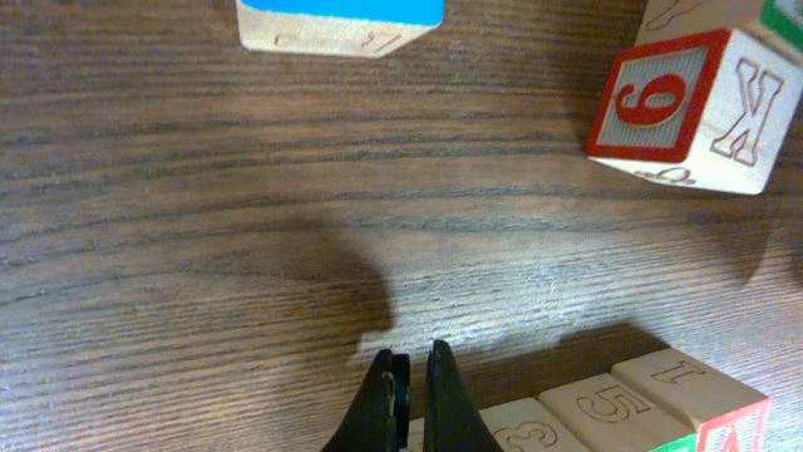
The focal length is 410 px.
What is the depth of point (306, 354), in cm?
10.1
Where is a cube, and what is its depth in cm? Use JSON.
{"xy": [346, 26], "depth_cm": 6.3}
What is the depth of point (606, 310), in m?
0.13
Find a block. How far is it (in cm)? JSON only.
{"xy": [700, 94], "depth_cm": 8.9}
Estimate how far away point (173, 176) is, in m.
0.08
